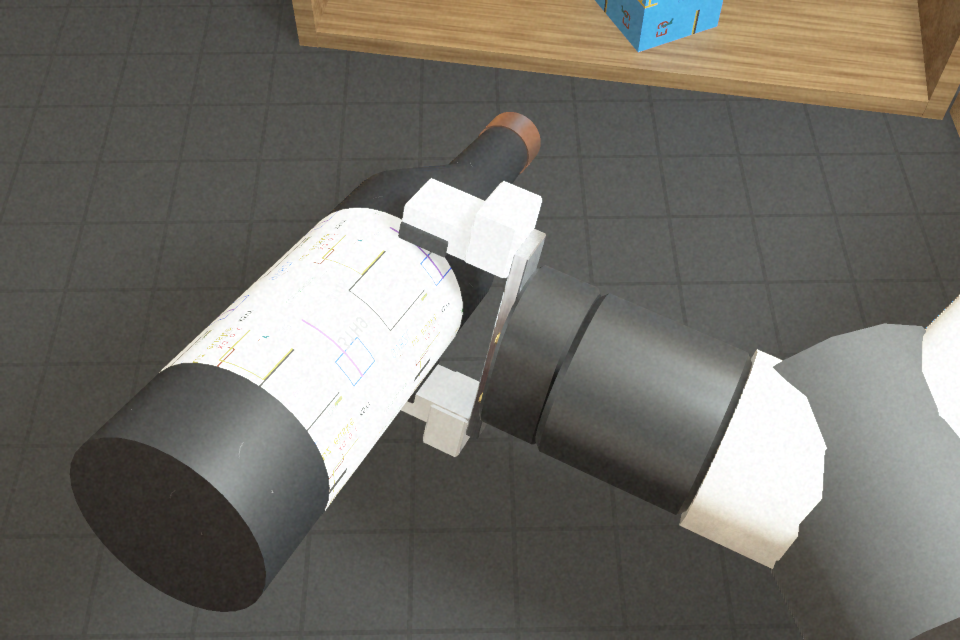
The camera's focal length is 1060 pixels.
> Give me the depth of the point at <698, 321>. Use cm. Digits only.
63
> What distance separates the bottle @ <287, 389> from the camera, in cm? Digits only.
35
> I'm checking: the point at <49, 358> further than 30 centimeters from the camera?
yes
> What's the as-the-crow-flies distance from the bottle @ <287, 389> to the point at <393, 210>, in cm? Digits only.
11
> Estimate how far from the lens the point at <708, 38> is. Use cm. Digits only.
76
> Find the depth of the point at <835, 490>. Use cm. Digits only.
38
